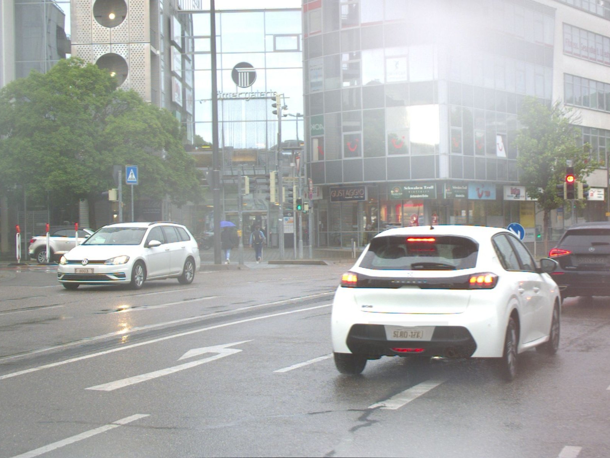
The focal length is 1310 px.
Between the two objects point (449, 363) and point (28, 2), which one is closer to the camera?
point (449, 363)

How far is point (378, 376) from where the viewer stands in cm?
1176

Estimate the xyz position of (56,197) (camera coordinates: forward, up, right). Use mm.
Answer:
(74950, 1763, -14300)

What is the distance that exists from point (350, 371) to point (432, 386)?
2.78ft

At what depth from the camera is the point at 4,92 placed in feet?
240

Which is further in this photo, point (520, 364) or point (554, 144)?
point (554, 144)

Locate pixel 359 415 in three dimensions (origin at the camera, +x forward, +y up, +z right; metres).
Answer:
(11.65, -1.65, 0.49)

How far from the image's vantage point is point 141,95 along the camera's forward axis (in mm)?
70394

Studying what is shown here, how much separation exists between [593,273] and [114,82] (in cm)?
5151

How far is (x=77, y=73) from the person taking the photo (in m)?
70.3

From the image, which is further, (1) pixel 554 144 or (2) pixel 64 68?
(1) pixel 554 144

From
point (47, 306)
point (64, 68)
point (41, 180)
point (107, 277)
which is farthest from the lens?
point (64, 68)

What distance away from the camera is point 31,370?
1313 centimetres

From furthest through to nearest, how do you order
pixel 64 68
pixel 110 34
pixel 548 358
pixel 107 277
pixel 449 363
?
1. pixel 110 34
2. pixel 64 68
3. pixel 107 277
4. pixel 548 358
5. pixel 449 363

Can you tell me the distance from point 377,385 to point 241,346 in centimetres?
384

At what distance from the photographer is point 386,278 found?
11.8 metres

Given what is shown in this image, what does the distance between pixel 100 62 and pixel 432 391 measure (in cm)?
6103

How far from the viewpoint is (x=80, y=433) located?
9172mm

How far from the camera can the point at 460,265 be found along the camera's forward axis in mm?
11613

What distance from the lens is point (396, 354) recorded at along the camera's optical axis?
456 inches

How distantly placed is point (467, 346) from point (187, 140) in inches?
2420

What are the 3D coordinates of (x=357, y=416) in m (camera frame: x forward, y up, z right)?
(10.03, -1.43, 0.40)

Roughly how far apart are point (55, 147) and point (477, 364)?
57.8 meters
